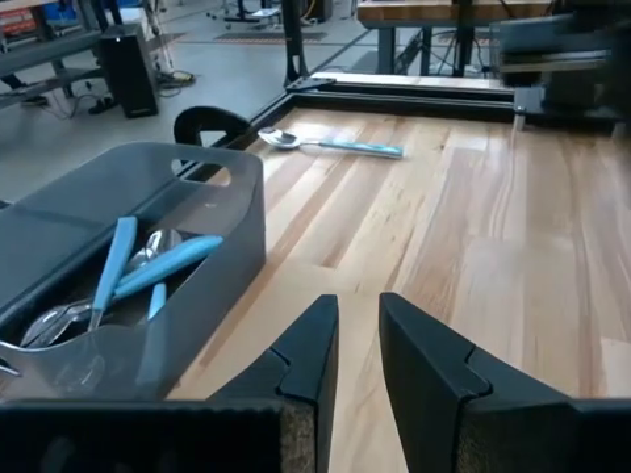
Prompt: In this picture, how far from the camera is the point at (175, 312) in cm? No need to be exact.
Response: 24

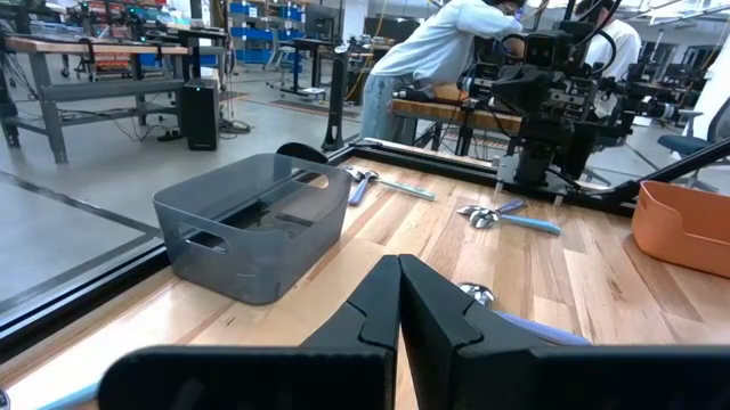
Prompt: In this picture, how far from the camera is the point at (127, 208) in cm? No need to be exact.
Response: 223

